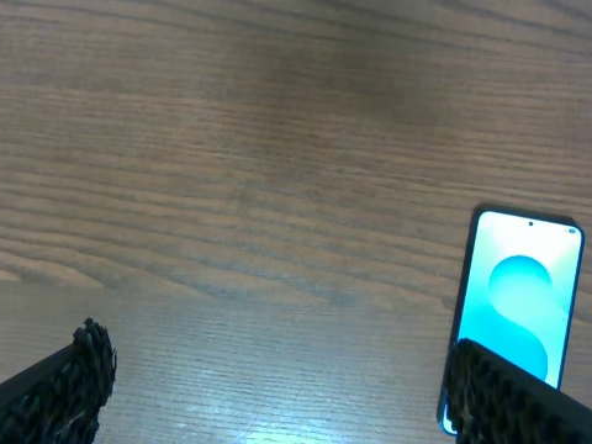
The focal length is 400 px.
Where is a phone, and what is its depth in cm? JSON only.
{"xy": [524, 252], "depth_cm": 27.5}
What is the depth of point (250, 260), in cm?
28.4
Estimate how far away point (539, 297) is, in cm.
27.3
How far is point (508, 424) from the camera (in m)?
0.073
